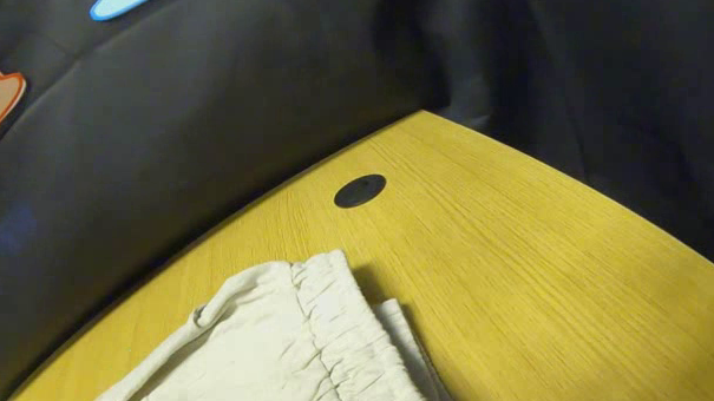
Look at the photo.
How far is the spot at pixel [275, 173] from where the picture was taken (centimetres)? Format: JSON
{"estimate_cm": 50.2}
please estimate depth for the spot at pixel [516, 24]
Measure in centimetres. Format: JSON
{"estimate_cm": 48.3}
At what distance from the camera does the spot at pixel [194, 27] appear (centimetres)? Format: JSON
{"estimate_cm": 37.4}
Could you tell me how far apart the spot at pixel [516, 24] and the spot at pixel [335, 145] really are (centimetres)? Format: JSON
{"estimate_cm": 34.2}
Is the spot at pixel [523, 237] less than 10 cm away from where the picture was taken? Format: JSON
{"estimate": false}
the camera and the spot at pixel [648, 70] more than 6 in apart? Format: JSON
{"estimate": true}
